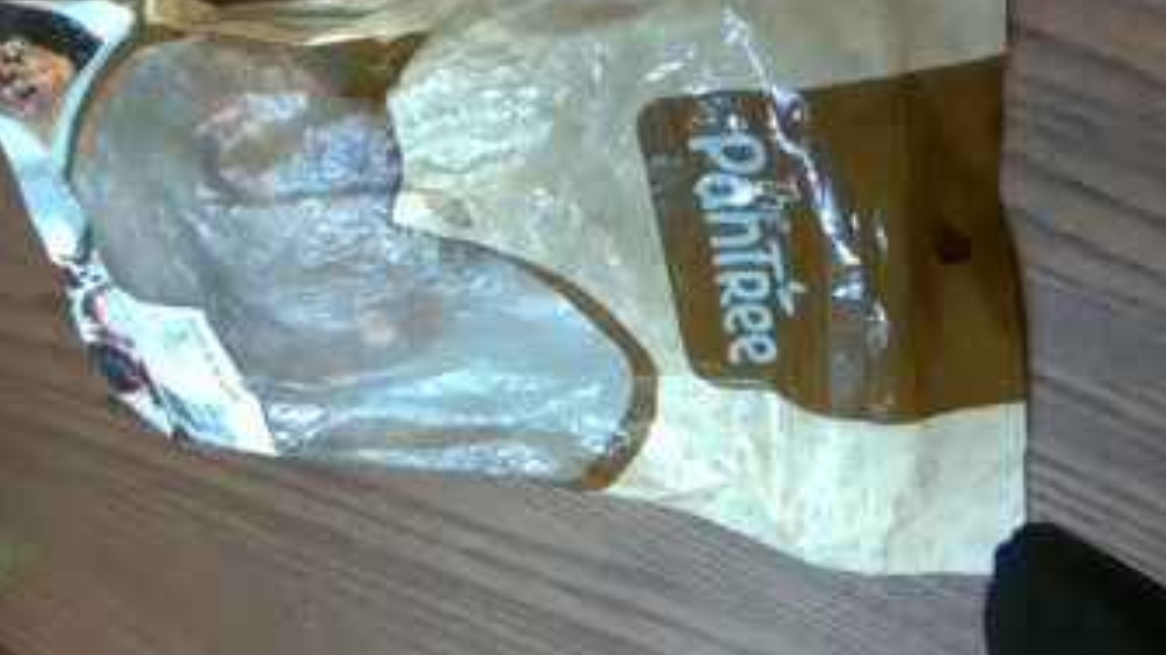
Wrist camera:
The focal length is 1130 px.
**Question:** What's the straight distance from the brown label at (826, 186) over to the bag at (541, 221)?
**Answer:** 5.2 cm.

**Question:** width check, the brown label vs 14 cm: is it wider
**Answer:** No.

